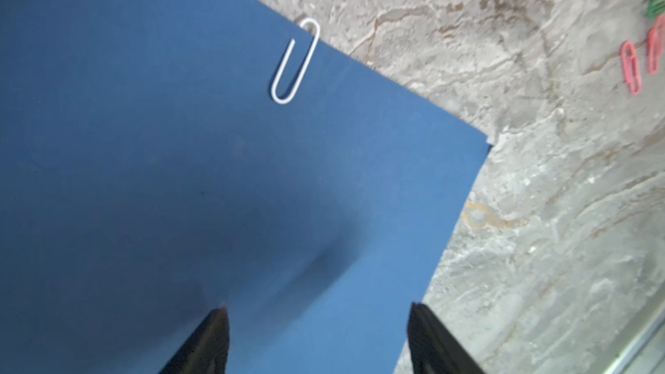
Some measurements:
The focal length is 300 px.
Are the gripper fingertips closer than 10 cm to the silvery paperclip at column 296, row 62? Yep
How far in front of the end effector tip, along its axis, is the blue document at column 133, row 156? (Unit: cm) About 1.6 cm
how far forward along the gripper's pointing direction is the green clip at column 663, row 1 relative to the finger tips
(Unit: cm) About 10.2 cm
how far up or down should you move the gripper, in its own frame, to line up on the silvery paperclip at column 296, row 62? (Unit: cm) 6.8 cm up
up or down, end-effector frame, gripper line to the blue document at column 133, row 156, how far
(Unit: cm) 4.7 cm up
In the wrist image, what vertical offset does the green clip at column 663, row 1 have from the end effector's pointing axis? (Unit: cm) 8.4 cm up
